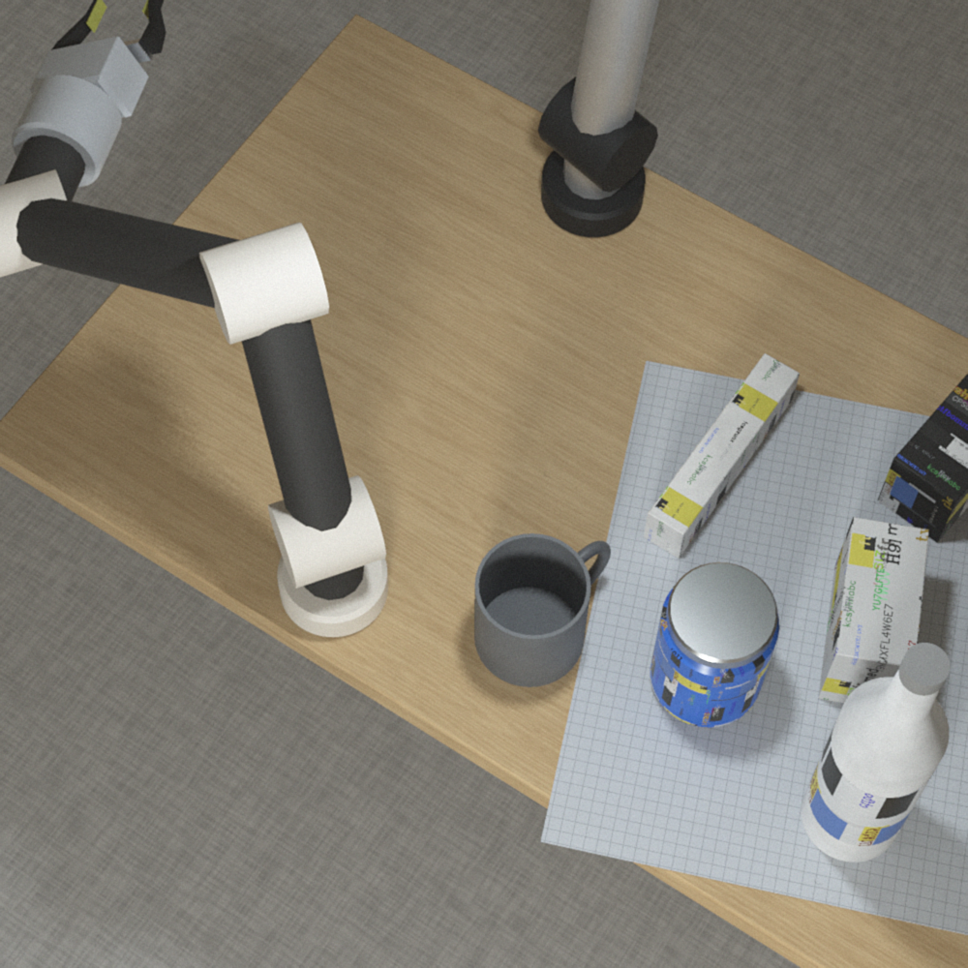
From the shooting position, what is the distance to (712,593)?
5.131ft

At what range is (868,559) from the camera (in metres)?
1.621

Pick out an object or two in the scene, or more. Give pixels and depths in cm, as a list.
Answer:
- mug [533, 603]: 169.8 cm

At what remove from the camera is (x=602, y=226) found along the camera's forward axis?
1847 mm

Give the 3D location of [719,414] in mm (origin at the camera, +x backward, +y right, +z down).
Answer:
(-1732, 194, -57)

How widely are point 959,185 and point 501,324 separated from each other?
3.577 ft

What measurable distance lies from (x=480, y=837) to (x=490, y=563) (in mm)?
745

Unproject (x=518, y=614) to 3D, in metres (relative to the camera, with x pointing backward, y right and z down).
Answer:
(-1.693, 0.028, 0.105)

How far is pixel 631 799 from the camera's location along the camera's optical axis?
5.335 feet

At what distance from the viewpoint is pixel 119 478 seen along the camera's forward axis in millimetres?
1751

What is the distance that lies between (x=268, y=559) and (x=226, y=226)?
33.1 centimetres

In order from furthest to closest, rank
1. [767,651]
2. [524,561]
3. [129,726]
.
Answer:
1. [129,726]
2. [524,561]
3. [767,651]

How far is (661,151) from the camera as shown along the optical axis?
272.4 centimetres

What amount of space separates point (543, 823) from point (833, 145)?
0.992m

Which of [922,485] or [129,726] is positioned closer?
[922,485]

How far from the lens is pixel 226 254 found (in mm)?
1445

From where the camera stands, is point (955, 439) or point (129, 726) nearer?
point (955, 439)

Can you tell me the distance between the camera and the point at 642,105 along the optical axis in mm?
2757
